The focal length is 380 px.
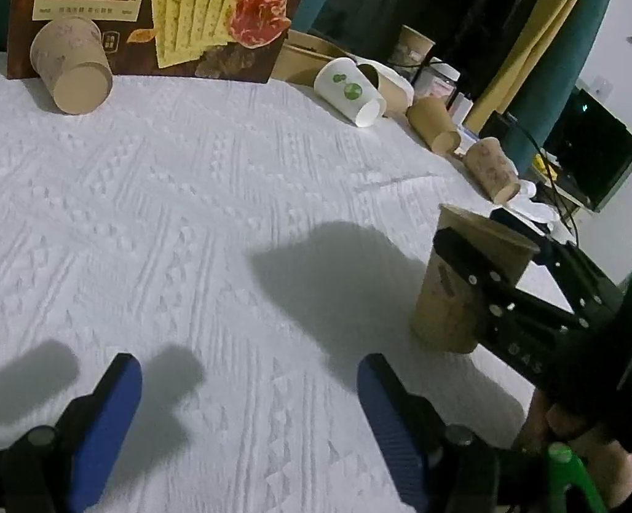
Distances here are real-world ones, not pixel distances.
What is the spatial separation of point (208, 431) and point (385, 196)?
0.978 ft

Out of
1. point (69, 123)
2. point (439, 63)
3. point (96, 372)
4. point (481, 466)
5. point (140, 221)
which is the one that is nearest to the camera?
point (481, 466)

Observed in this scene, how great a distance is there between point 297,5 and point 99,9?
0.241 m

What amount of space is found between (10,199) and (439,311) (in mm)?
284

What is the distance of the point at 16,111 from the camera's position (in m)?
0.229

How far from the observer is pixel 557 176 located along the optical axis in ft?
4.244

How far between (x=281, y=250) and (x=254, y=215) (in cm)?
3.6

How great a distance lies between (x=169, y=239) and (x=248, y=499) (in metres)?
0.156

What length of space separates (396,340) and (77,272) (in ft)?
0.673

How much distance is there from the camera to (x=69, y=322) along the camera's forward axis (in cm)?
15.3

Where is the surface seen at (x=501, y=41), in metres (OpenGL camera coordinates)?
(0.621, 0.664, -0.953)

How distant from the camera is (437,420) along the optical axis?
0.085 meters

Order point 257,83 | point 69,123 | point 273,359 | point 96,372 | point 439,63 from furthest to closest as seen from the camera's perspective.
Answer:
point 439,63 > point 257,83 > point 69,123 > point 273,359 > point 96,372

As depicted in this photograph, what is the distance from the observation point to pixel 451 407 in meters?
0.235

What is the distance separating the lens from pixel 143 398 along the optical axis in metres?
0.149

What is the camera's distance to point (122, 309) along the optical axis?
0.567 feet

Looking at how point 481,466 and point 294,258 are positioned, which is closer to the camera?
point 481,466

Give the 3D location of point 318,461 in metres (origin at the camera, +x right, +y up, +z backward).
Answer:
(0.005, -0.101, -0.169)

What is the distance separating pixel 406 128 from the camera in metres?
0.592

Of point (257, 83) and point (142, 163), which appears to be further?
point (257, 83)

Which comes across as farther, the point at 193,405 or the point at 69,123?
the point at 69,123

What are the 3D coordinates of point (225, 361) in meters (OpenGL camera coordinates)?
(-0.045, -0.054, -0.183)

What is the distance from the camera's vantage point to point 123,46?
0.316 m
